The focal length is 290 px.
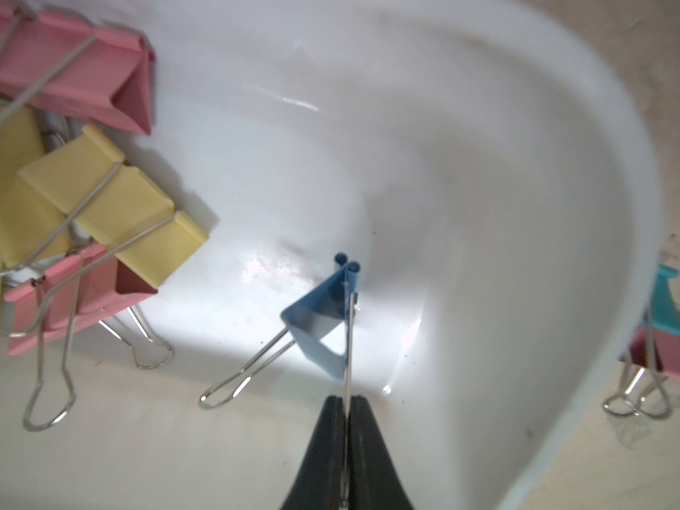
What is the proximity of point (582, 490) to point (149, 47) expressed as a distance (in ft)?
1.00

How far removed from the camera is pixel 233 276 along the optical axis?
12.6 centimetres

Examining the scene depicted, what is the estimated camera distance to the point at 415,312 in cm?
13.0

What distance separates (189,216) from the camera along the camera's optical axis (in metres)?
0.12

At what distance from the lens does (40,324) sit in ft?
0.38

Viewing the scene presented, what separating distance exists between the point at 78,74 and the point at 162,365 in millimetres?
113

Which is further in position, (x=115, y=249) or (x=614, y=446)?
(x=614, y=446)

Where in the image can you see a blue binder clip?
(317,317)

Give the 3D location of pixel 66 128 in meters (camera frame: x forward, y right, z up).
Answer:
(0.103, -0.097, 0.042)

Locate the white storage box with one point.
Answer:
[517,222]

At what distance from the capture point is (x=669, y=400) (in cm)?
14.9

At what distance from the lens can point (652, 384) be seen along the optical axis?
0.15 metres

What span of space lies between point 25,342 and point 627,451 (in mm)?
309

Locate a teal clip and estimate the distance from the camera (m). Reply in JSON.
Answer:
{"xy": [664, 304], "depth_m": 0.114}

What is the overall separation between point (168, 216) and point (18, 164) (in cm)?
4.9

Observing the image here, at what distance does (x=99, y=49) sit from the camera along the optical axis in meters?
0.09

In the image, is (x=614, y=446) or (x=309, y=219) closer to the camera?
(x=309, y=219)

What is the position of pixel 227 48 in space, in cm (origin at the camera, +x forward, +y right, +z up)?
(9.4, -3.7, 6.3)

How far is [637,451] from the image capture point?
16.5 cm
